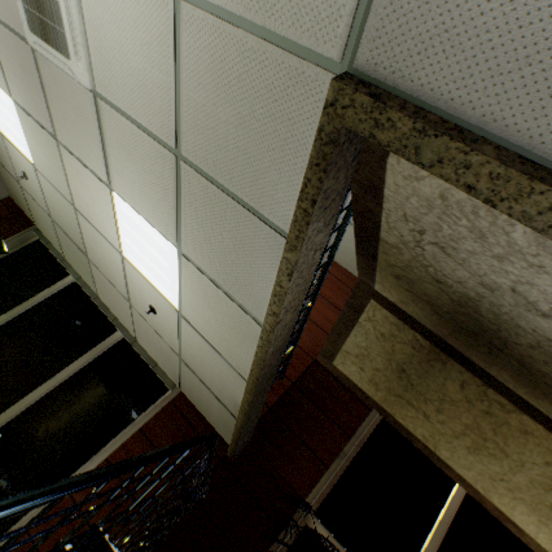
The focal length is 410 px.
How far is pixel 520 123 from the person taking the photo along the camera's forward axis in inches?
51.2

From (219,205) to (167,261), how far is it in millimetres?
1281

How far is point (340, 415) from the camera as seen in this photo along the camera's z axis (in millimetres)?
6042

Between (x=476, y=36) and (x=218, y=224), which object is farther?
(x=218, y=224)

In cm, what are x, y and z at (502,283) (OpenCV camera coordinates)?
(113, 2, 227)

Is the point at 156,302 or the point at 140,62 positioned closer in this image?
the point at 140,62

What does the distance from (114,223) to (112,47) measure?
2035mm

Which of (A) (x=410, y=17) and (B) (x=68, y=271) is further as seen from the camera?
(B) (x=68, y=271)

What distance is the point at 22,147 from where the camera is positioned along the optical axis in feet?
16.3

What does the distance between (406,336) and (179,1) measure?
4074 mm

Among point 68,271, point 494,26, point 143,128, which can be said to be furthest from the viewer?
point 68,271

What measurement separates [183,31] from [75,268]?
17.8 ft

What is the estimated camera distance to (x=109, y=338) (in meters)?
6.14

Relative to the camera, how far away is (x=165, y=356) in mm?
5459

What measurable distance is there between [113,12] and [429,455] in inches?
237

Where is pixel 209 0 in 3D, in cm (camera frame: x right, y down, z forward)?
(-31, -127, 174)

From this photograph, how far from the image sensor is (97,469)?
1.87 metres

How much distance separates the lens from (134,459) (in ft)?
7.09

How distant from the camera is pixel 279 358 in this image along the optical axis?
142 inches

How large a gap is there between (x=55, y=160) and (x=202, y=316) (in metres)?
2.55

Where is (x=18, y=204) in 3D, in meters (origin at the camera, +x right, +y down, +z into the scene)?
(-4.73, -1.31, 7.01)

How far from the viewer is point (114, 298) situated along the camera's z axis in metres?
5.72

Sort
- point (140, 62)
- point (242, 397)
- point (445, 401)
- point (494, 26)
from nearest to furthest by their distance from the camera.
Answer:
point (494, 26) < point (140, 62) < point (242, 397) < point (445, 401)
